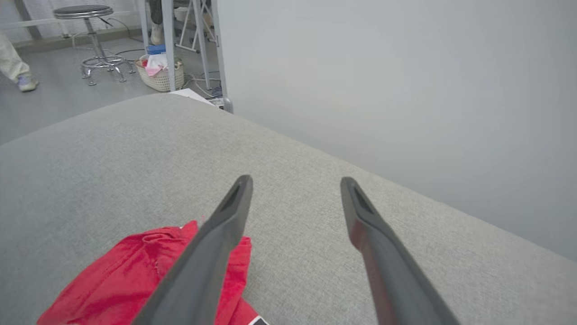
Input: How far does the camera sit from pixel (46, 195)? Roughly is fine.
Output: about 309 mm
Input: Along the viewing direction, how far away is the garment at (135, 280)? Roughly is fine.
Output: about 190 mm
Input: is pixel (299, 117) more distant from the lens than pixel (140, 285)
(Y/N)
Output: Y
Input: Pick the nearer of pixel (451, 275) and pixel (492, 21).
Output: pixel (451, 275)
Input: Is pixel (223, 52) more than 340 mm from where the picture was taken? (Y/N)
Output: Y
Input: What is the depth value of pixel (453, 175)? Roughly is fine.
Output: about 516 mm
